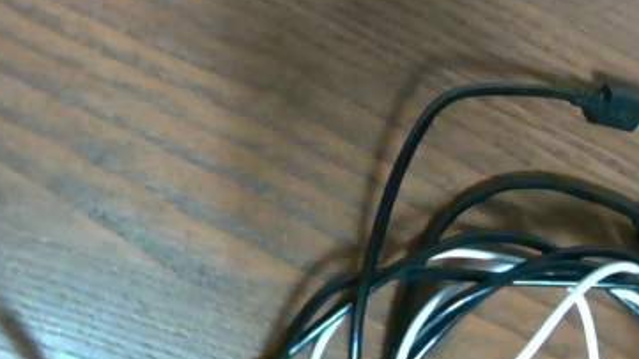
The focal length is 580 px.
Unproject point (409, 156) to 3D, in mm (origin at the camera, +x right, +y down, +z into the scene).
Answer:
(32, -8, 208)

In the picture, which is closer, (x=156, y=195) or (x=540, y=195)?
(x=156, y=195)

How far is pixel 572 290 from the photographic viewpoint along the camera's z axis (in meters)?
0.207

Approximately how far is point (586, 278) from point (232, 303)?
126mm

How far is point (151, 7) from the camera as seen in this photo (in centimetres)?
19.3

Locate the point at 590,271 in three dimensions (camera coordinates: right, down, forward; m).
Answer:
(0.097, 0.033, 0.204)

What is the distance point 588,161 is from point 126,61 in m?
0.174

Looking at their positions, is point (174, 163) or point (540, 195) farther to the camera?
point (540, 195)

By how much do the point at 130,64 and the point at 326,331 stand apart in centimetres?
11.4

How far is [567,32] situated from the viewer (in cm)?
22.1

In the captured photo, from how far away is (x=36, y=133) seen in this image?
0.610 feet

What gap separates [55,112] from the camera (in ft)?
0.614

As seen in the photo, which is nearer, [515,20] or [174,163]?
[174,163]

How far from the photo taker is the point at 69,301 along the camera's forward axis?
0.188m

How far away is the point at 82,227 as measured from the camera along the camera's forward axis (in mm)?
188

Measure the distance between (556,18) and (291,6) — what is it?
0.332 ft

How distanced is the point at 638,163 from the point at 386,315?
0.117m

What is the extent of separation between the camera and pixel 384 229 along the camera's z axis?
20.5cm

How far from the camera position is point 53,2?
0.614ft

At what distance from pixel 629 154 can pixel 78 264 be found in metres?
0.208

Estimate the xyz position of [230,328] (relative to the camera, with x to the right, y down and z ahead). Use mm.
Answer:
(-31, 52, 197)
